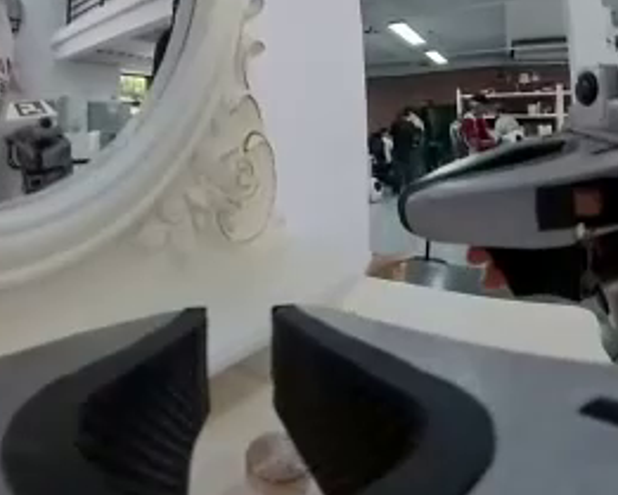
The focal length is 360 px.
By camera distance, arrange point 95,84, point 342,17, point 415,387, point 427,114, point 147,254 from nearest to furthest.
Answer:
point 415,387 < point 95,84 < point 147,254 < point 342,17 < point 427,114

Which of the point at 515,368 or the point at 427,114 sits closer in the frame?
the point at 515,368

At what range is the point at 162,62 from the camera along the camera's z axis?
1.001 ft

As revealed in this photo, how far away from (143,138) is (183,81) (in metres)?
0.073

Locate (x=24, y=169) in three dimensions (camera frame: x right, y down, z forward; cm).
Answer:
(-21.9, -4.8, 22.0)

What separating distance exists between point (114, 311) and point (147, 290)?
0.040 meters

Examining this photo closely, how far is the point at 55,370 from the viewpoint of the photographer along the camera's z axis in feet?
0.209

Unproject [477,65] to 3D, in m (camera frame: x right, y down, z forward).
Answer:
(2.721, -2.620, 4.951)

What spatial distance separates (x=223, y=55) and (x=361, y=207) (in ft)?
1.970

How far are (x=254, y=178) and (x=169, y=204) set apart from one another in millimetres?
117

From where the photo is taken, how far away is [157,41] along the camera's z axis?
29.5cm

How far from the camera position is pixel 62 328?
0.257 metres

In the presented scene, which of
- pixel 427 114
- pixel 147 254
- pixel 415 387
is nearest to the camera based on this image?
pixel 415 387

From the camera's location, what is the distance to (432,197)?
0.540ft

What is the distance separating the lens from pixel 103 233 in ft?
0.856

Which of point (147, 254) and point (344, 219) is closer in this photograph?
point (147, 254)

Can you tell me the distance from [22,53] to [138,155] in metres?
0.131

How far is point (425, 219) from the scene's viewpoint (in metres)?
0.169

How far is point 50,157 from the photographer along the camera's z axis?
235mm

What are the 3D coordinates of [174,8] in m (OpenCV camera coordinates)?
(-0.138, -0.248, 0.299)

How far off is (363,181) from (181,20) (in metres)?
0.641

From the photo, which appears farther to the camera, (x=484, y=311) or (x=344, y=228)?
(x=344, y=228)

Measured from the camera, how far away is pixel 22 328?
8.93 inches
